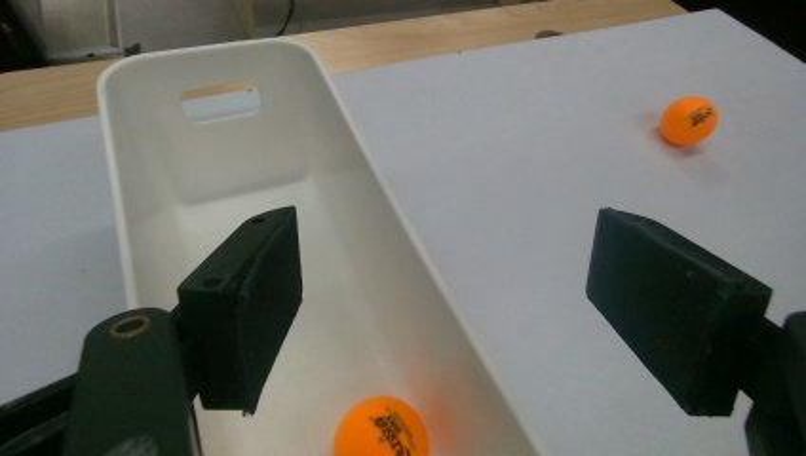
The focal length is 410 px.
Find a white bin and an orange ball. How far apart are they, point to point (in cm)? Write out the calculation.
White bin: pixel (379, 341), depth ≈ 22.6 cm
Orange ball: pixel (689, 118), depth ≈ 33.5 cm
Gap across the image ≈ 29.0 cm
Depth gap = 33.5 - 22.6 = 10.9 cm
Straight-line distance = √(gap across the image² + depth gap²) = √(29.0² + 10.9²) = 31.0 cm
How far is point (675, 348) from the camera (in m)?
0.076
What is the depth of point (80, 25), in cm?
151.3
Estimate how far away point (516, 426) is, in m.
0.125
